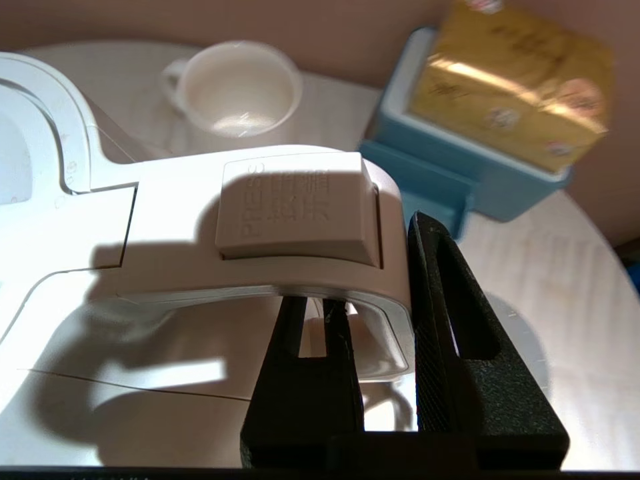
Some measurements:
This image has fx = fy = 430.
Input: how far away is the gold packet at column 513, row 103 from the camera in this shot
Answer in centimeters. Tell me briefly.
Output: I'd say 29.2 centimetres.
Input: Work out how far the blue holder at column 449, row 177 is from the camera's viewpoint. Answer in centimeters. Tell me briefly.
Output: 36.6 centimetres or so.
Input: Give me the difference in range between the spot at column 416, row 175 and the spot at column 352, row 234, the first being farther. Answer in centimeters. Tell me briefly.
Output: Looks like 29.5 centimetres.
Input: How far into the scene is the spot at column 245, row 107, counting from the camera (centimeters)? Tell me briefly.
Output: That's 39.1 centimetres.
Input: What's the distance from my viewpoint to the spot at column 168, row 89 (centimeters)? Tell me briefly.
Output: That's 41.5 centimetres.
